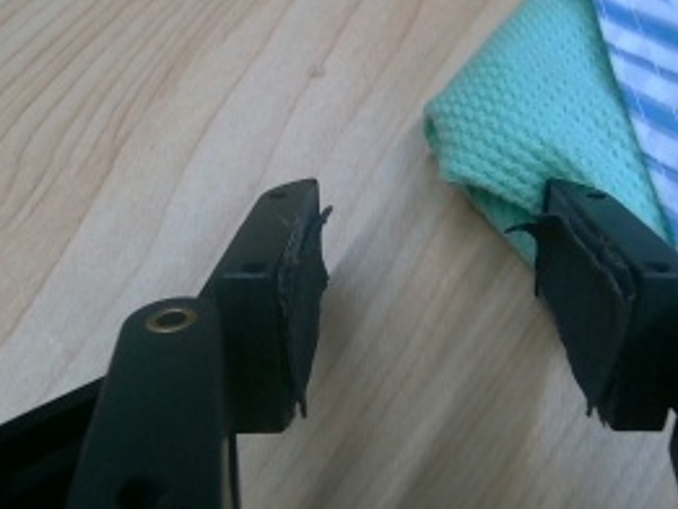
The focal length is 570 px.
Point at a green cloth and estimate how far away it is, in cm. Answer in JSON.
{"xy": [528, 118], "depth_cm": 9.9}
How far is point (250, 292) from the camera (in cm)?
7.3
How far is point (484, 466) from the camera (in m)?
0.10
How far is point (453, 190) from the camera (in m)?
0.12
